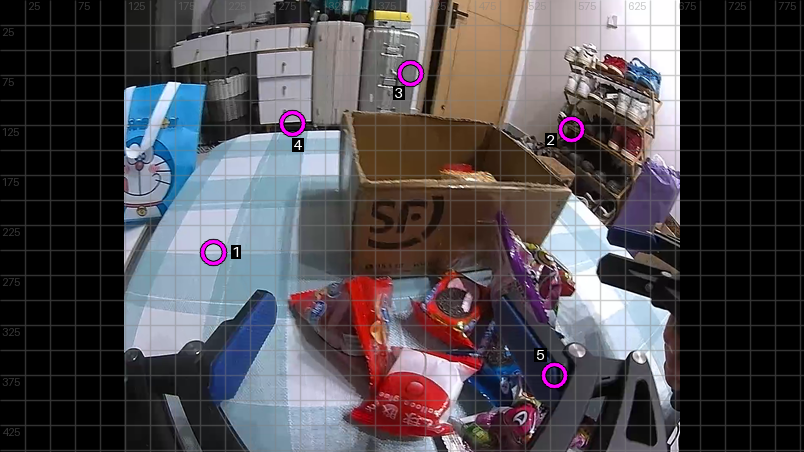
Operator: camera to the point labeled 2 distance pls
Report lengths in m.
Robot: 1.93
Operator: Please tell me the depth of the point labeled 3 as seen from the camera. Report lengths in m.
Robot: 1.78
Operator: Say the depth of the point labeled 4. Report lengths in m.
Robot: 1.97
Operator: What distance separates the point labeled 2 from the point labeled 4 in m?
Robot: 2.52
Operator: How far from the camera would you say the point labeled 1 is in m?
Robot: 0.27
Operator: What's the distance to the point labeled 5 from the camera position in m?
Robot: 0.06
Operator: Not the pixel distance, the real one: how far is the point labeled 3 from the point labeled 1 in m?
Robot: 1.96
